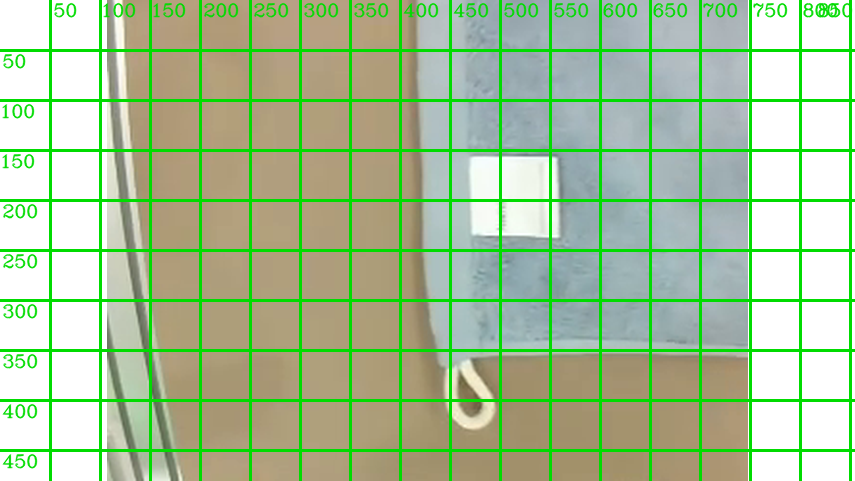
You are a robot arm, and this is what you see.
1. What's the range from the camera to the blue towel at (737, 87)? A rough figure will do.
0.25 m.
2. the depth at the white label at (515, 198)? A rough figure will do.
0.27 m.
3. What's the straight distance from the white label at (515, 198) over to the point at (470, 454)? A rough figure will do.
0.12 m.
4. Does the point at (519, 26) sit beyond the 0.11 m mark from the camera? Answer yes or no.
Yes.
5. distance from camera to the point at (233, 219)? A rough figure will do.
0.28 m.
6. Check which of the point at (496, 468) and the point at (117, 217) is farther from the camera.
The point at (117, 217).
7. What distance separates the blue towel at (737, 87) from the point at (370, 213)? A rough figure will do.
0.15 m.
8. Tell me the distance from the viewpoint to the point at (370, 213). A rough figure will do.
0.27 m.
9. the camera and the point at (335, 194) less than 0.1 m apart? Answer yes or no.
No.
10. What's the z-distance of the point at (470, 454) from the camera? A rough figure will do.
0.30 m.
